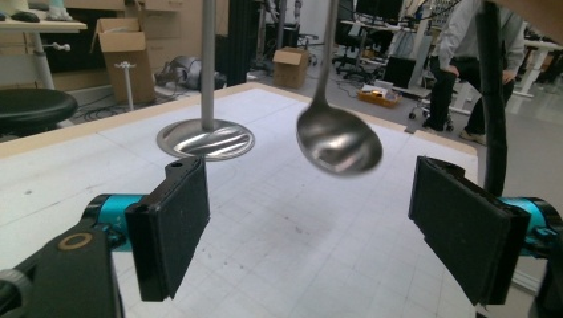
Query: distance from camera to the surface at column 136, row 162? I need it in m.
Result: ~0.370 m
Query: For this image, determine the depth of the surface at column 290, row 52. I need it in m.
Result: ~2.887 m
Query: What's the straight distance from the surface at column 263, row 265 over to the surface at column 55, row 69? I need it in m.
Result: ~2.496 m
